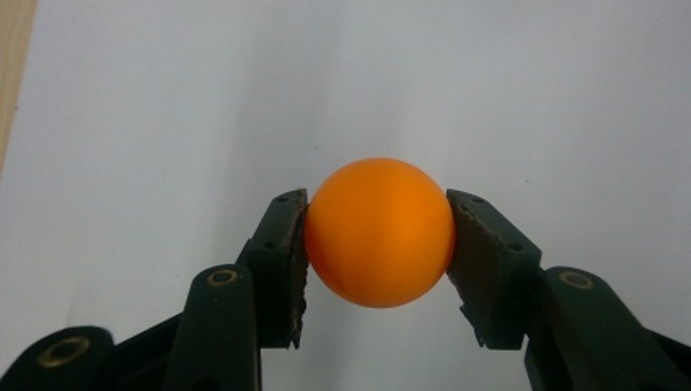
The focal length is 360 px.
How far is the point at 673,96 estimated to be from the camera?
0.629 feet

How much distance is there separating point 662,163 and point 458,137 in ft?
0.356

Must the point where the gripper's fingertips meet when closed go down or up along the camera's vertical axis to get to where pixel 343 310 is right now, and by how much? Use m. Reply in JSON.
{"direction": "down", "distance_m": 0.064}

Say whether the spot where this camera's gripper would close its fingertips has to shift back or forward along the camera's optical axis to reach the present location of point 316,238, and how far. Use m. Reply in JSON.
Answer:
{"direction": "back", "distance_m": 0.032}

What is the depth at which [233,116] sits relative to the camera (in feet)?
0.787

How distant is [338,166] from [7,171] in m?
0.263

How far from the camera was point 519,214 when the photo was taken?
0.204 metres

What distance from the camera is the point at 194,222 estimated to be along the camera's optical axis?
0.241m

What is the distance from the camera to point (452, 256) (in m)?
0.088

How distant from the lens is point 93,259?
255 mm

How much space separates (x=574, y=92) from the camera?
0.201 m

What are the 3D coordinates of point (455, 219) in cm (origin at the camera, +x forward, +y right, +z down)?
(8.8, 2.7, 0.6)

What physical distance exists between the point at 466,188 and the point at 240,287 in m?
0.174

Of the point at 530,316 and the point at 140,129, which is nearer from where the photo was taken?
the point at 530,316

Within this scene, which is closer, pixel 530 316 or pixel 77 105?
pixel 530 316

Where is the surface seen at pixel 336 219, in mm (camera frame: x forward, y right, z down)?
(78, -2, 5)

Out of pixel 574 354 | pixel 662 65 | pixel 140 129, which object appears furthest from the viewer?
pixel 140 129

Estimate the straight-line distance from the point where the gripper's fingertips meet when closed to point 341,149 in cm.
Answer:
11.8

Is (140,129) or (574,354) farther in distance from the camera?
(140,129)

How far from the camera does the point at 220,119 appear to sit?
0.792ft

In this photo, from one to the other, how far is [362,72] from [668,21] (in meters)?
0.171

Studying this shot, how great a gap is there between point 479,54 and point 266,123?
141 millimetres

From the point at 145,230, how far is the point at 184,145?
0.217ft

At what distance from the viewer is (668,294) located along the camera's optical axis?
189 millimetres

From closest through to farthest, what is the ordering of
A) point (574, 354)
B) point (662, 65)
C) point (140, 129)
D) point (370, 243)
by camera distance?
point (574, 354), point (370, 243), point (662, 65), point (140, 129)

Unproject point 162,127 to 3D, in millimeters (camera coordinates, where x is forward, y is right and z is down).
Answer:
(250, -130, -48)

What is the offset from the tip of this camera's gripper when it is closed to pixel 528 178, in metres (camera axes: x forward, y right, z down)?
(0.090, 0.096, -0.018)
